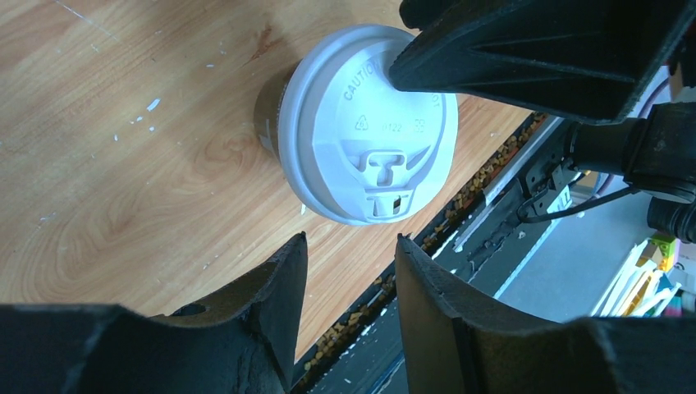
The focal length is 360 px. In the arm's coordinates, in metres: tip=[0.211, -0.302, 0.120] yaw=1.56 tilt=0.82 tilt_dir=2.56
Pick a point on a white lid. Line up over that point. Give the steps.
White lid: at (368, 135)
Going straight down, the gripper lands at: (269, 193)
Error right in the image ≈ 0.008 m
Error up in the image ≈ 0.044 m
Image right, in the arm's axes = (cos(yaw), sin(yaw)) = (cos(1.56), sin(1.56)) = (0.011, 1.000)
Image up, in the arm's axes = (-sin(yaw), cos(yaw)) = (-1.000, 0.011)
Move = error right * image right + error up * image up = 0.008 * (0.011, 1.000) + 0.044 * (-1.000, 0.011) = (-0.044, 0.008) m
Goal = tip + move = (0.211, -0.302) + (-0.044, 0.008) = (0.167, -0.294) m
Distance to move = sqrt((-0.044)^2 + 0.008^2) = 0.045 m
Lined up already (within 0.02 m)? 0.045 >= 0.02, so no
